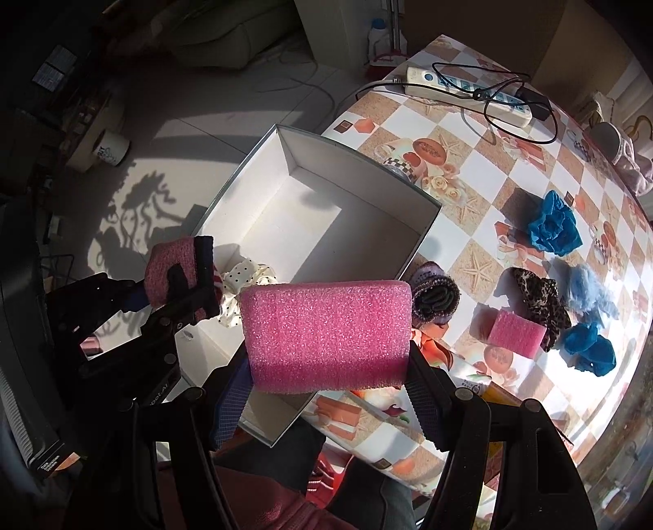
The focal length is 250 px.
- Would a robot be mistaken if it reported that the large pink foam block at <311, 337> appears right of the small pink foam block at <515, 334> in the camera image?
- Yes.
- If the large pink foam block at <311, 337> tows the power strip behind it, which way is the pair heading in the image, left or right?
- Left.
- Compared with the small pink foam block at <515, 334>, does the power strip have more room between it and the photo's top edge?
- No.
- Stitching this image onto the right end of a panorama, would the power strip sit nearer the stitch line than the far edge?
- No.
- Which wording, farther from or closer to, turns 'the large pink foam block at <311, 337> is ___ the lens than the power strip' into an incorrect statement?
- Farther from.
